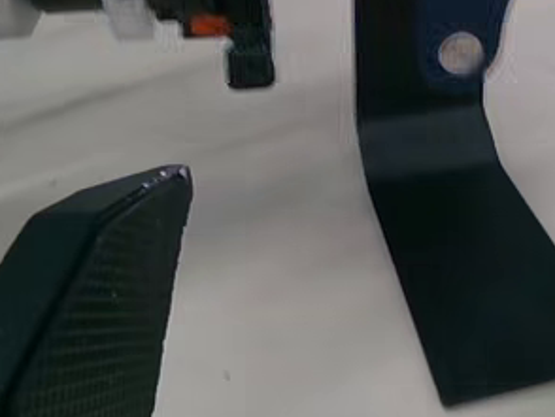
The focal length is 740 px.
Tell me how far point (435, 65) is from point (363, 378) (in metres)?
0.090

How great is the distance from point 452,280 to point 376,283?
24mm

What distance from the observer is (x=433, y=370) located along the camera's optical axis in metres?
0.213

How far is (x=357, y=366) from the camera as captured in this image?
0.706ft

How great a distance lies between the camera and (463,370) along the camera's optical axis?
0.212 m

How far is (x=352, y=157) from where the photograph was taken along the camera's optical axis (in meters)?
0.291

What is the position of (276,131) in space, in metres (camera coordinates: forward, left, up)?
(0.306, 0.000, 0.032)

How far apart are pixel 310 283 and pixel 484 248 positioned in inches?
2.38

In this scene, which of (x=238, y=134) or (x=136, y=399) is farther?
(x=238, y=134)

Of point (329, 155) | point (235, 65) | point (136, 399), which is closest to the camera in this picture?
point (136, 399)

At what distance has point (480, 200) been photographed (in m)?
0.267

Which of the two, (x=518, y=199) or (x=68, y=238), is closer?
(x=68, y=238)

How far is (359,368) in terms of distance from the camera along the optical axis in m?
0.215

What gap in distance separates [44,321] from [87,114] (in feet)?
0.871

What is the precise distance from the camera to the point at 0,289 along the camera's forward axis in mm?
70

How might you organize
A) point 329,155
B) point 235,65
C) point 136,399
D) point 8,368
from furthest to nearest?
point 329,155 → point 235,65 → point 136,399 → point 8,368

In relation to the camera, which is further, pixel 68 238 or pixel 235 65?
pixel 235 65

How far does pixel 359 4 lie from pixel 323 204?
7.5 cm

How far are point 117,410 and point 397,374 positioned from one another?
144 mm

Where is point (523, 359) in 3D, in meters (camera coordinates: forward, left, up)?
(0.214, -0.071, -0.044)

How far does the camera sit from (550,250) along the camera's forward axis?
0.246m

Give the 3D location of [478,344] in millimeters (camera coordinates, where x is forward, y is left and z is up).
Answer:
(219, -59, -40)

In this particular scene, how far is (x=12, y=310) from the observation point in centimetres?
6.8
